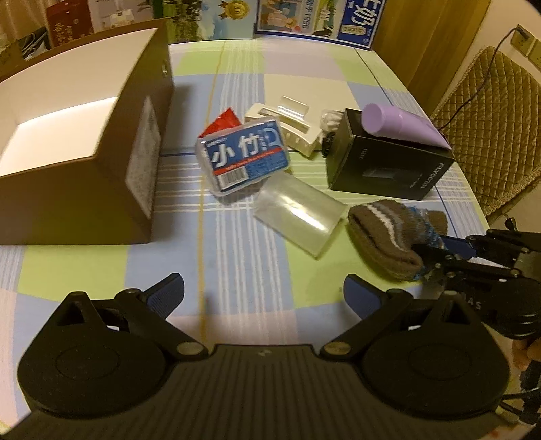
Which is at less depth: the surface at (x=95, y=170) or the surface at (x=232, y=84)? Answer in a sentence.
The surface at (x=95, y=170) is closest.

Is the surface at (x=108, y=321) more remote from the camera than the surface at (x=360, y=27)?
no

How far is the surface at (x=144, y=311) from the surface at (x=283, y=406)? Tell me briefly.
Straight line: 5.9cm.

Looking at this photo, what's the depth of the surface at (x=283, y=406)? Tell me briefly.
About 4.1cm.

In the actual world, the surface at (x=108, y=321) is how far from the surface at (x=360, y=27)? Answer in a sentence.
That's roughly 65.7cm.

